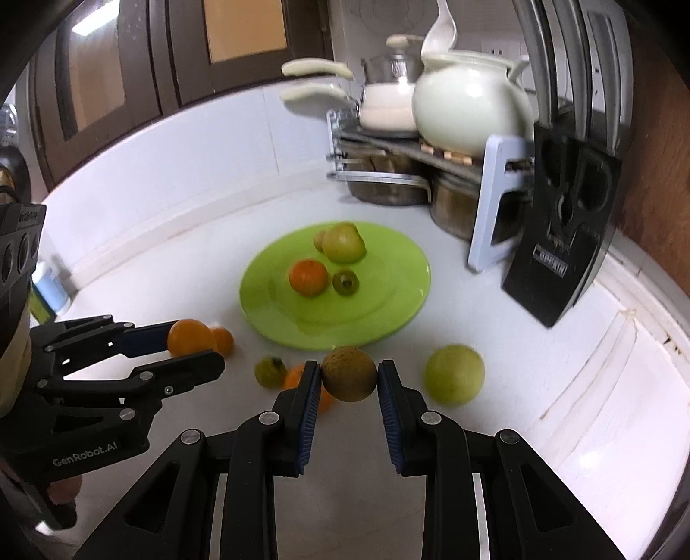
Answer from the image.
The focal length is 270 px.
Which one is deeper in the image, the green apple at (453, 373) or the plate at (387, 318)?
Answer:
plate
Tell me the distance from the viewpoint to the brown round fruit at (349, 373). Report lengths in cm. Number only.
Answer:
10.9
Distance from camera: which is greater, the dark green fruit at (269, 371) or point (199, 290)?
Answer:
point (199, 290)
How far into the scene is point (241, 227), counting from the camera? Report lengths in cm. Number only.
Answer:
44.7
How far away does point (305, 132) sit from the point where this was shot? Report lengths in cm. Number only.
Answer:
47.5
